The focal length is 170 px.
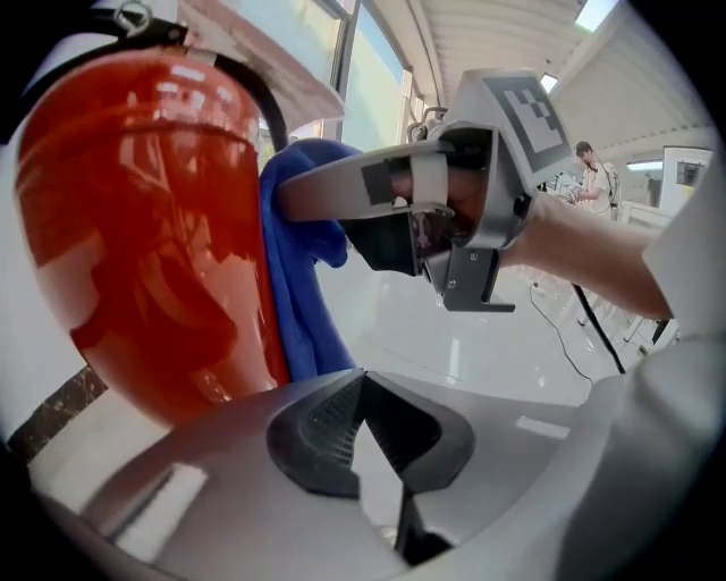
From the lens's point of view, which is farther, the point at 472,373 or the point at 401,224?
the point at 472,373

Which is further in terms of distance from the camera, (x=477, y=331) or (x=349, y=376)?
(x=477, y=331)

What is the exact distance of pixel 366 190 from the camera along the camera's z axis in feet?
0.32

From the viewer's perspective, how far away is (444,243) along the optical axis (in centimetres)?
11.6

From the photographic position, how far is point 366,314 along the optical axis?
56.0cm

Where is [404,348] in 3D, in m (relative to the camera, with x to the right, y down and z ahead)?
(0.118, 0.172, 0.446)

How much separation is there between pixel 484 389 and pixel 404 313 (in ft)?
1.10

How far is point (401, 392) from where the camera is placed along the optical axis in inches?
2.40

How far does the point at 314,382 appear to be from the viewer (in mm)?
67

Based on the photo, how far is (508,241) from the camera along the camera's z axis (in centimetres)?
8.7

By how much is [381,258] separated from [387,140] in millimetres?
2433

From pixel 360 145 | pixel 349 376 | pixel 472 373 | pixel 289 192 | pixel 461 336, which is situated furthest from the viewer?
pixel 360 145

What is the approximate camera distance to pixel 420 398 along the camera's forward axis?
55 millimetres

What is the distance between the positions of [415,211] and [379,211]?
0.03 metres

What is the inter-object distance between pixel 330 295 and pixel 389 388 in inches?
23.22

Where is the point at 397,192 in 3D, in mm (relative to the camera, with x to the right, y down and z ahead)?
(23, -60, 99)

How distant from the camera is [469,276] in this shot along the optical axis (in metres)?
0.11

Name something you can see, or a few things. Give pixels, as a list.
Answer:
- blue cloth [301, 284]
- red extinguisher [146, 227]
